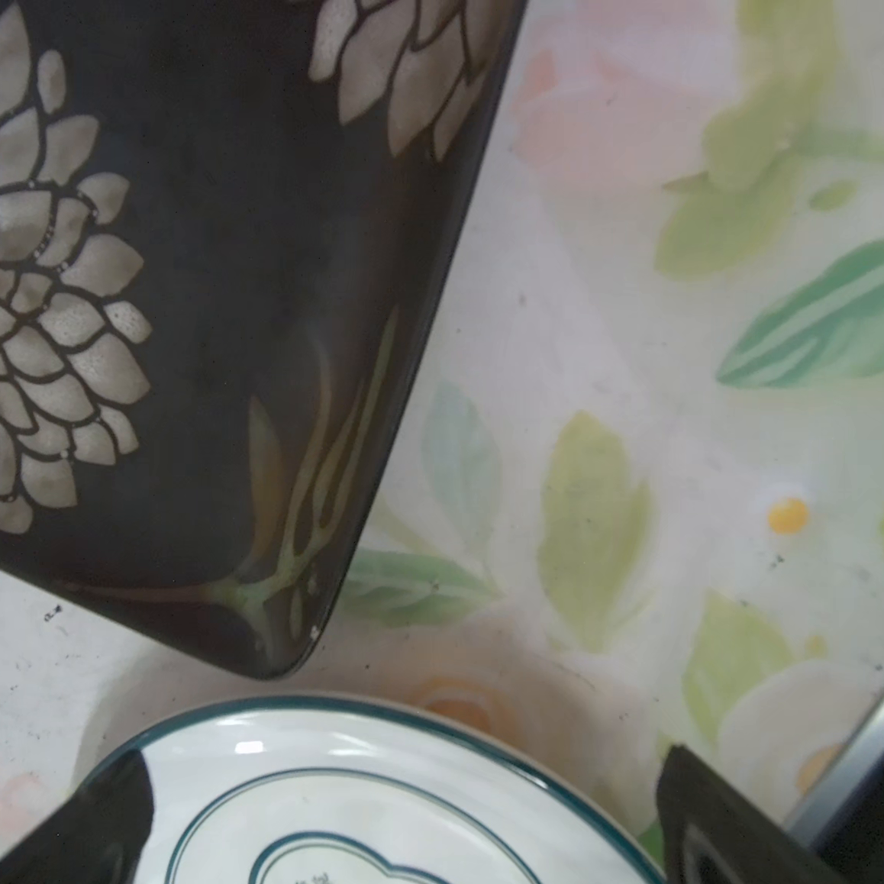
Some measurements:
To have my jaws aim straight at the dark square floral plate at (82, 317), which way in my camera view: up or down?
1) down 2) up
2
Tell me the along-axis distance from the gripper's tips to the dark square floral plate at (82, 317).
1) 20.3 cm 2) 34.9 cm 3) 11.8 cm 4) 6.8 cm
4
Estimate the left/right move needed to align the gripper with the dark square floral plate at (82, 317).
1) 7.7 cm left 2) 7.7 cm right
1
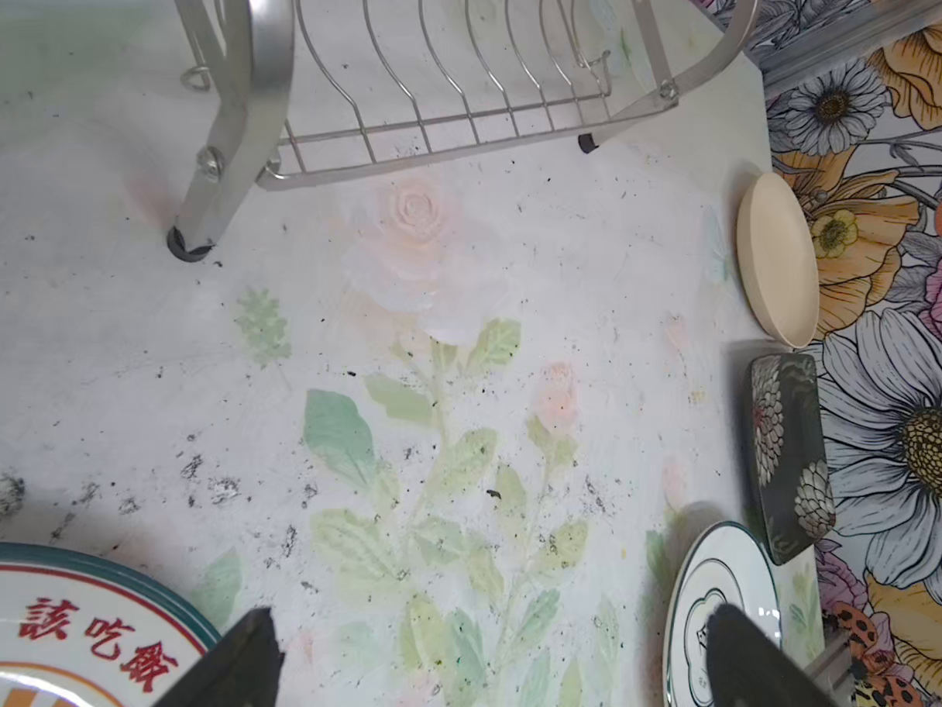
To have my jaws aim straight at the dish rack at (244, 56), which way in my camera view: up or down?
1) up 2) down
1
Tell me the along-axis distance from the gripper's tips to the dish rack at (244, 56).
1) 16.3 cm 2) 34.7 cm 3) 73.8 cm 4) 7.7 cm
4
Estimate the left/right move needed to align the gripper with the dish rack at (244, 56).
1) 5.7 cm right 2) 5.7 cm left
2
